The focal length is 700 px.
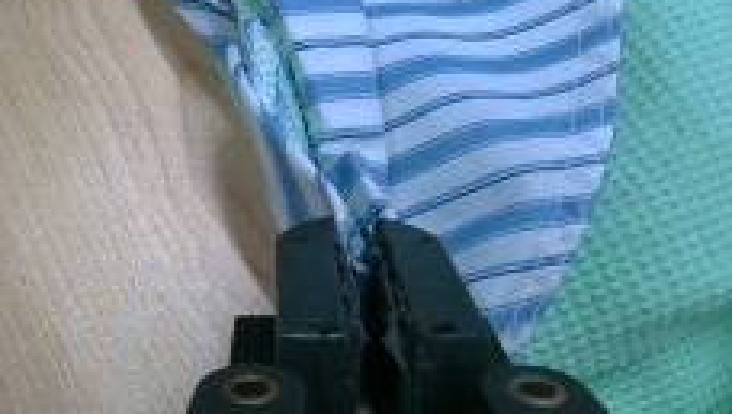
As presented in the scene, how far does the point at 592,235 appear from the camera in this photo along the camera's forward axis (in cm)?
10.6

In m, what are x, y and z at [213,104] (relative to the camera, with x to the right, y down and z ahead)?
(-0.030, -0.020, 0.137)

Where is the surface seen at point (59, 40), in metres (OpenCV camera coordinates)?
(-0.061, -0.033, 0.134)

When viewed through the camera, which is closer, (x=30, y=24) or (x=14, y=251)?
(x=14, y=251)

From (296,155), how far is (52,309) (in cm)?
4.9

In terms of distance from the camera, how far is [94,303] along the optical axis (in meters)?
0.11

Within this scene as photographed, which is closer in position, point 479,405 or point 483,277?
point 479,405

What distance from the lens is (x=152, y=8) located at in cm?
14.4

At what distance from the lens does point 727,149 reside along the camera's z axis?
11.3 cm

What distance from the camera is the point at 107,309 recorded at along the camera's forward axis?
113 millimetres

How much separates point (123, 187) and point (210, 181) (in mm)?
16

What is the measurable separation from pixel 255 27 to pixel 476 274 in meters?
0.05

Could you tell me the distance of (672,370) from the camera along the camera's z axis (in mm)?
110

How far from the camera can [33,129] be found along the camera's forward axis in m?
0.12

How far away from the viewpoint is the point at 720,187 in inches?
4.34

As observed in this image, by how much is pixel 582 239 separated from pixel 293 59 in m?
0.05

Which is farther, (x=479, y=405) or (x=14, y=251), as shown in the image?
(x=14, y=251)

